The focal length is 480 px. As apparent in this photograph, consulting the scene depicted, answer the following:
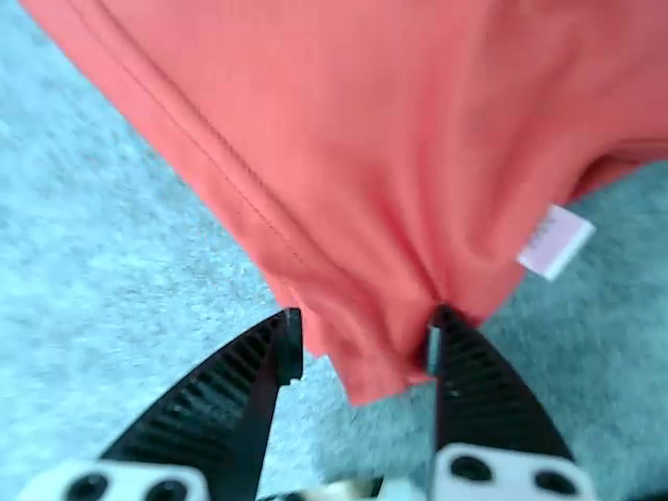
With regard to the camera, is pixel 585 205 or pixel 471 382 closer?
pixel 471 382

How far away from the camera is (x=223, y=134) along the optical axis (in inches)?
5.64

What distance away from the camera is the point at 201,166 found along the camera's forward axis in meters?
0.146

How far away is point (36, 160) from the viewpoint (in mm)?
155

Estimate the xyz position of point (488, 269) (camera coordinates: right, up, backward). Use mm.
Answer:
(45, -6, -141)

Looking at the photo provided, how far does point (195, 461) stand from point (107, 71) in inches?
4.58

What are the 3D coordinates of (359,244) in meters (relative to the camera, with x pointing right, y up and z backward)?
(0.007, 0.002, -0.142)

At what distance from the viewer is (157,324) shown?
0.176 m

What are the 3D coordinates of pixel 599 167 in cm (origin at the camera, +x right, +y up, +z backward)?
(7.8, 2.4, -14.3)

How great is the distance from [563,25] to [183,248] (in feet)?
0.437

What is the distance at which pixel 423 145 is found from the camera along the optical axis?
0.138 m

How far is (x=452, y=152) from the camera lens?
0.136 meters

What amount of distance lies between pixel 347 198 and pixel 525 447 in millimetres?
80

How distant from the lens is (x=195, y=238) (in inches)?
6.49

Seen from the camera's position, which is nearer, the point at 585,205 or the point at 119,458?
the point at 119,458

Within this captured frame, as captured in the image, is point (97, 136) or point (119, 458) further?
point (97, 136)

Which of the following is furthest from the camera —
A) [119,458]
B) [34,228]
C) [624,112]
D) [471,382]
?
[34,228]

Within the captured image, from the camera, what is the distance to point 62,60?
145mm

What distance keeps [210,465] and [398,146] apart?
3.84 inches

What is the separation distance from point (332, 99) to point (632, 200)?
0.103 meters

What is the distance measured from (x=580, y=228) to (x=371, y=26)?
0.081m

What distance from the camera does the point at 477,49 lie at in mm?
128

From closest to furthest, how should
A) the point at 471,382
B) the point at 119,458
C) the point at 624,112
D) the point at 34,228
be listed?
the point at 119,458 < the point at 471,382 < the point at 624,112 < the point at 34,228
